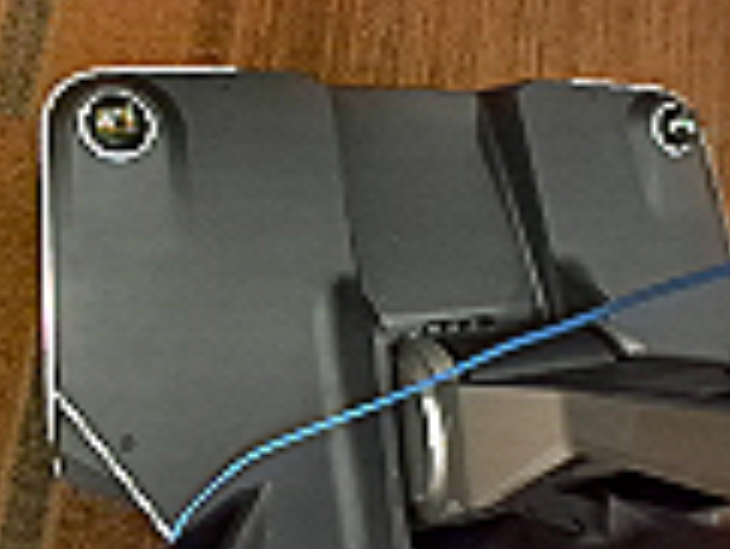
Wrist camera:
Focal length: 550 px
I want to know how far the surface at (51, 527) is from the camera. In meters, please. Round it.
Maybe 0.62 meters.
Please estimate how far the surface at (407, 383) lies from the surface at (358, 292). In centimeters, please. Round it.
Looks like 9 centimeters.
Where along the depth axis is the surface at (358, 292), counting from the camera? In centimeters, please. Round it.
About 43 centimeters from the camera.
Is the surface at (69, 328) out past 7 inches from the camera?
yes
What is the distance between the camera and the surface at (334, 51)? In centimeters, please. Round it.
78 centimeters or so.
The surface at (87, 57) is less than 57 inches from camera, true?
yes
